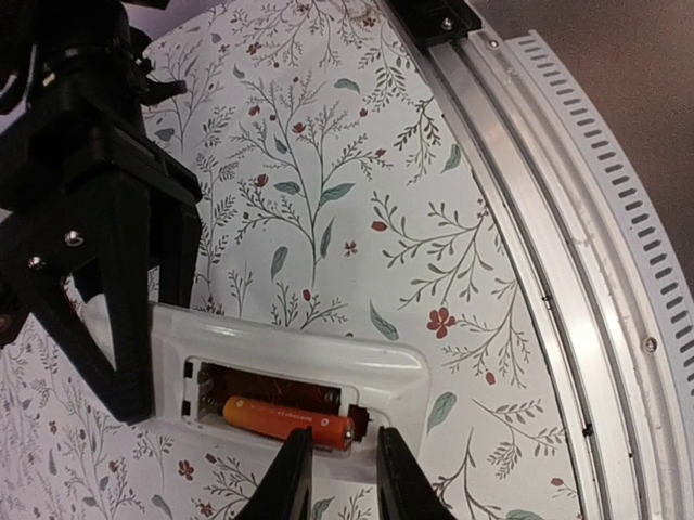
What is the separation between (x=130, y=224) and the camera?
0.104m

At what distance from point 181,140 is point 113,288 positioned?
0.947 ft

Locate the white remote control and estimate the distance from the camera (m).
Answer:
(326, 353), 0.107 m

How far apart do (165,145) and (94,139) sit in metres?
0.289

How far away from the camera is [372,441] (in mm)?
101

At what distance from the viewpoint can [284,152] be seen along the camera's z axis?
0.302m

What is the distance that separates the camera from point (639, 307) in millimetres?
195

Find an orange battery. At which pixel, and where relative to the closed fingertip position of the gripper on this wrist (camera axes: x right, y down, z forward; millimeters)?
(284, 417), offset (-18, -4, 9)

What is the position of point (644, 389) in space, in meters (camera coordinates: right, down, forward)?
(0.200, 0.090, 0.179)

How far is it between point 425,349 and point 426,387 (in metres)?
0.129

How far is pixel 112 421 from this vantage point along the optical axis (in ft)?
0.891

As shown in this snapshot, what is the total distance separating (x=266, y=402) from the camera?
11.0 centimetres

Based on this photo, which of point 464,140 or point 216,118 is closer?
point 464,140

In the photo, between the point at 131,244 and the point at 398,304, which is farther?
the point at 398,304

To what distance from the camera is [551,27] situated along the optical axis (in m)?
0.274

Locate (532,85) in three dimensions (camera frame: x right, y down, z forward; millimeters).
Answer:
(159, -143, 261)

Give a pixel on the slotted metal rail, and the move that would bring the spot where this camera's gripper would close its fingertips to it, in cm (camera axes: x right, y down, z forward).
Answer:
(564, 216), offset (15.4, -8.0, 13.5)

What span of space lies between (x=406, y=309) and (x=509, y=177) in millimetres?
121

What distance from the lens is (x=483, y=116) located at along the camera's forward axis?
26.5 centimetres

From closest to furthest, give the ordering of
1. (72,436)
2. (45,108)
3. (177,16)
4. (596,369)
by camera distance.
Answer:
(45,108), (596,369), (72,436), (177,16)
